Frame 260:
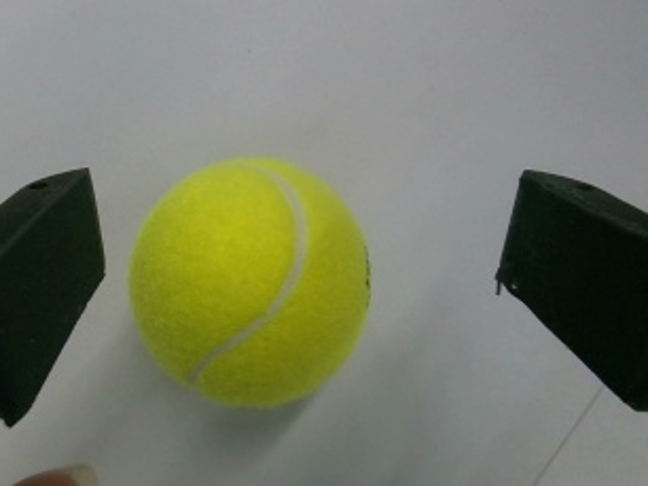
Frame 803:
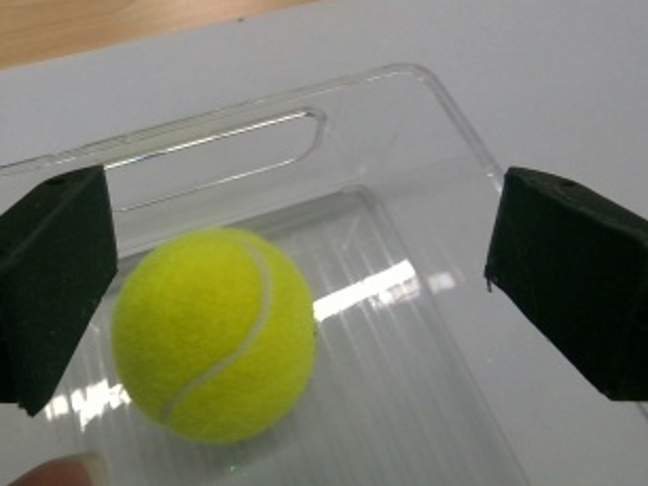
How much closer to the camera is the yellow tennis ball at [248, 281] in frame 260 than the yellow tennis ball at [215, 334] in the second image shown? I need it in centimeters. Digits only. 2.4
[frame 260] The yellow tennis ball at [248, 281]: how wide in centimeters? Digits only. 5.8
